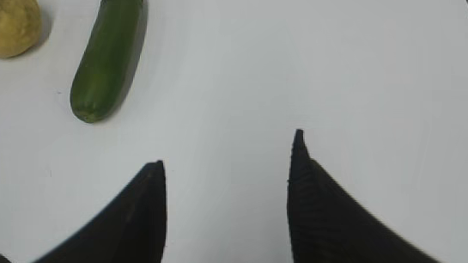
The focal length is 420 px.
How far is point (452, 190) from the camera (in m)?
0.365
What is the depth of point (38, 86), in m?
0.401
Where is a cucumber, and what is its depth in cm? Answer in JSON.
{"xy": [102, 72], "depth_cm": 36.4}
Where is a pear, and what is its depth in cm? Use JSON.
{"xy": [1, 11], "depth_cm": 37.4}
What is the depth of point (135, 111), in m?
0.391
